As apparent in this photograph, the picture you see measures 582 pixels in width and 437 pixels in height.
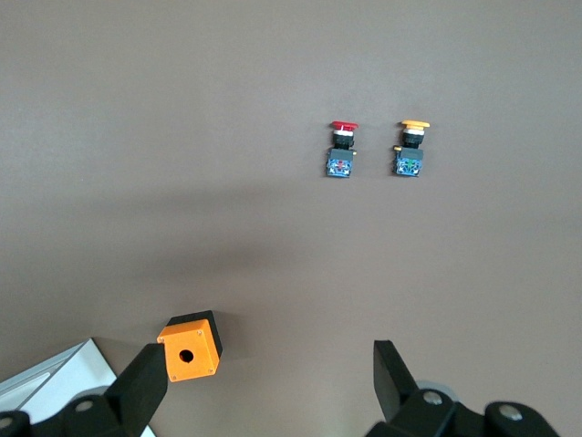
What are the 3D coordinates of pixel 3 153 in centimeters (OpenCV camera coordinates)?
(-43.6, -9.8, 53.2)

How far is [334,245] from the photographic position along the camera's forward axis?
0.556m

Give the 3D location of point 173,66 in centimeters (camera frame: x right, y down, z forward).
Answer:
(-16.8, -21.8, 50.4)

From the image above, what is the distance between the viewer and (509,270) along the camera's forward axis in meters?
0.561

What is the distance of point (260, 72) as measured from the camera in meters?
0.505

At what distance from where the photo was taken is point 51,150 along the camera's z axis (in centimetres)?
53.1

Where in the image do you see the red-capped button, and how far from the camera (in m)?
(343, 150), 0.499 m

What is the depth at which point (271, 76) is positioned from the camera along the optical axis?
1.660ft

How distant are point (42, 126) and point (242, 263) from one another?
0.362m

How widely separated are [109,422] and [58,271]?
57.9 cm

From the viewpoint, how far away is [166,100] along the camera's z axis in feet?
1.687

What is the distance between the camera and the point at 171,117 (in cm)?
51.9

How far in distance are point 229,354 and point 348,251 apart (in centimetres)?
26.8

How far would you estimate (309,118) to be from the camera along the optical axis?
0.518 meters

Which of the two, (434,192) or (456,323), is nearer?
(434,192)

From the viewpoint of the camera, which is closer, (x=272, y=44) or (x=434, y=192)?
(x=272, y=44)

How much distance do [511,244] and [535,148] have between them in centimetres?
15.1

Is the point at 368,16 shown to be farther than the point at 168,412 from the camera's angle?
No
